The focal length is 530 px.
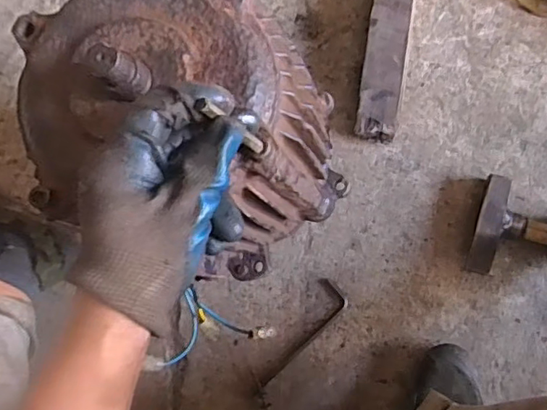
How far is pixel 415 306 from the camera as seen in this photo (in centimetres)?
63.8

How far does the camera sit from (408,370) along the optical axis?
63.0cm

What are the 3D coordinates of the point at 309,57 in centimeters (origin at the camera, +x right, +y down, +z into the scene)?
(5.4, -19.7, 72.4)

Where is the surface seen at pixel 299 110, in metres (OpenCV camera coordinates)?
(0.024, -0.074, 0.427)

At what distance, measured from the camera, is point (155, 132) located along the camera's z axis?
32.1 centimetres

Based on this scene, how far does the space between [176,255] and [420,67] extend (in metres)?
0.496

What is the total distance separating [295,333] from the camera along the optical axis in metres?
0.667

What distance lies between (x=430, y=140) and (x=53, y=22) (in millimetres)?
431

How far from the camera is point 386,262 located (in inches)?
25.78

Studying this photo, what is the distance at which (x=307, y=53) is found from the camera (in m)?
0.726

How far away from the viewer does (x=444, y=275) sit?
2.089 feet

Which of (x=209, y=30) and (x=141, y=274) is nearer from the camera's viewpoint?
(x=141, y=274)

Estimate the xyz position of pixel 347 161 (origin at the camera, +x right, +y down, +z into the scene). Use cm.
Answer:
(10.0, -5.6, 68.8)

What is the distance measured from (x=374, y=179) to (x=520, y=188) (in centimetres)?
18.7

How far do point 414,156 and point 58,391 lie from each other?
19.58 inches

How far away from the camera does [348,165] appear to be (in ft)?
2.255

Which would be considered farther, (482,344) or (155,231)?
(482,344)

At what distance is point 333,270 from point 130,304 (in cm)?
40.2

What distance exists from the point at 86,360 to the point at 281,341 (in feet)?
1.295

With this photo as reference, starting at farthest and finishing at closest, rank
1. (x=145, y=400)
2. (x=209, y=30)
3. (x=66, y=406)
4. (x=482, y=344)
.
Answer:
(x=145, y=400), (x=482, y=344), (x=209, y=30), (x=66, y=406)

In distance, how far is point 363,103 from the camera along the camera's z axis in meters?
0.643

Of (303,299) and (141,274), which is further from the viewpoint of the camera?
(303,299)

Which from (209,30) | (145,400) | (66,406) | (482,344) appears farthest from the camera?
(145,400)
